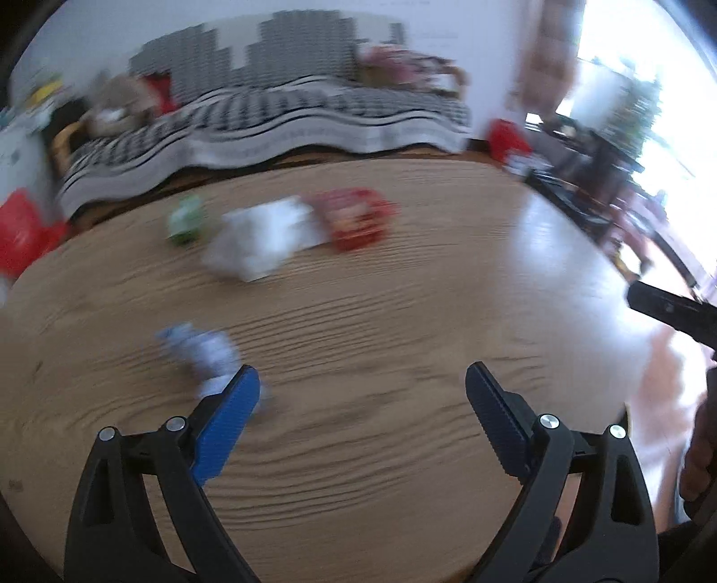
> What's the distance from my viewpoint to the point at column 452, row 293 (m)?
0.268 meters
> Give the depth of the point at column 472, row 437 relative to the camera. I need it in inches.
6.9 inches
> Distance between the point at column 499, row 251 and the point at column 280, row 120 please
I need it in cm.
76.4 centimeters
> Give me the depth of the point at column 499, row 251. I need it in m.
0.323 meters
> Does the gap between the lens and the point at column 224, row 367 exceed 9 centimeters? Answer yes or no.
yes
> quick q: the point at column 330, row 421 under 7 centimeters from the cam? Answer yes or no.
no
